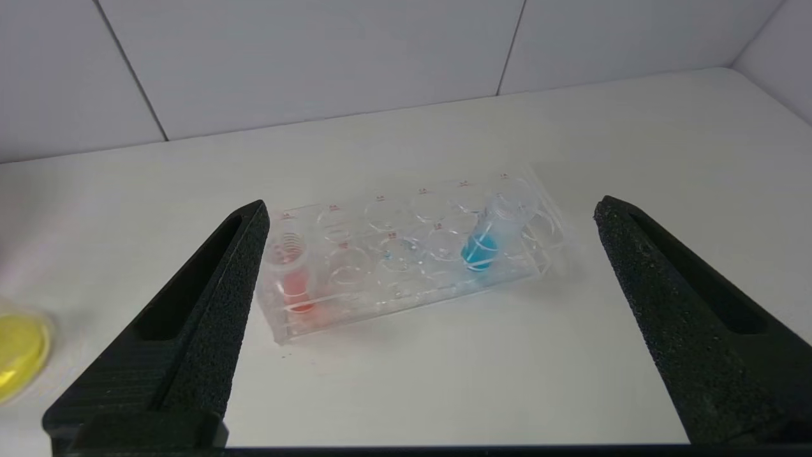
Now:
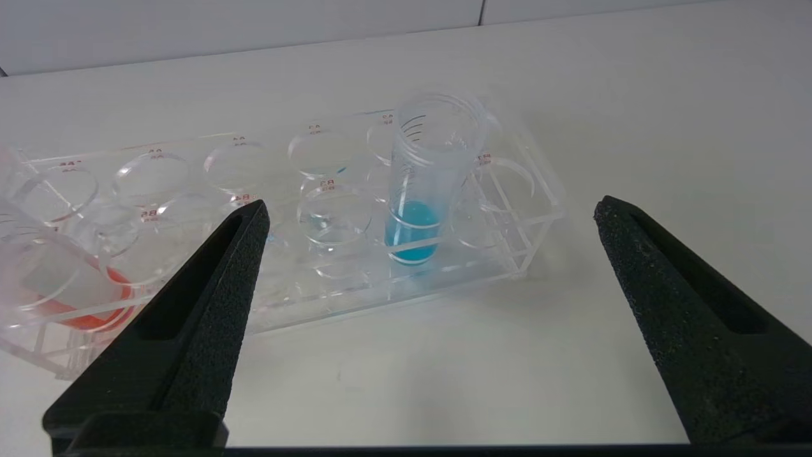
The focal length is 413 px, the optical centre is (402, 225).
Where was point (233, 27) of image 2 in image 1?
[327, 104]
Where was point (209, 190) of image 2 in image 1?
[329, 224]
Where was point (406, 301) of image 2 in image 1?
[468, 296]
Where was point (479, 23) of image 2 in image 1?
[497, 93]
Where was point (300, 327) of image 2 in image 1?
[405, 314]
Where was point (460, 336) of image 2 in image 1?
[505, 318]
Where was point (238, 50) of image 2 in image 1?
[327, 118]
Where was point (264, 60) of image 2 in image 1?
[347, 126]
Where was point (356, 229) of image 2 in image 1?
[432, 250]
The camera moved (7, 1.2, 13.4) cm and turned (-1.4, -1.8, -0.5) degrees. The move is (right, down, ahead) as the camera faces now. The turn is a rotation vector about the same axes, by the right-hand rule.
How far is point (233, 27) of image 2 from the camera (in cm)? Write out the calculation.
In image 1: (327, 104)
Lens distortion: small
Corrected for the turn = (327, 104) rotated by (1.4, 1.8, 0.5) degrees = (341, 93)
Disparity in x = 341 - 233 = 108 px
Pixels from centre = 341 - 402 = -61 px
Depth = (focal length * move right - pixels from centre * move ahead) / disparity = (413 * 7 - (-61) * 13.4) / 108 = (2891 - (-817.4)) / 108 = 3708.4 / 108 = 34.3 cm
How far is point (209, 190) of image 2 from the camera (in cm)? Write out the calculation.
In image 1: (329, 224)
Lens distortion: small
Corrected for the turn = (329, 224) rotated by (1.4, 1.8, 0.5) degrees = (342, 213)
Disparity in x = 342 - 209 = 133 px
Pixels from centre = 342 - 402 = -60 px
Depth = (focal length * move right - pixels from centre * move ahead) / disparity = (413 * 7 - (-60) * 13.4) / 133 = (2891 - (-804)) / 133 = 3695 / 133 = 27.8 cm
